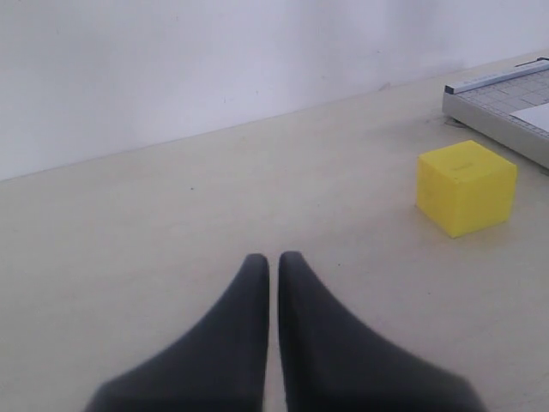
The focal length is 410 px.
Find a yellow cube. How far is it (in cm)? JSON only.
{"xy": [466, 182], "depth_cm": 35.8}
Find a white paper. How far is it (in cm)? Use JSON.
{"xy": [536, 116], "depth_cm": 48.9}
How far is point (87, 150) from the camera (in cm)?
64.6
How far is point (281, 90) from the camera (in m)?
0.68
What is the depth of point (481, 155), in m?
0.39
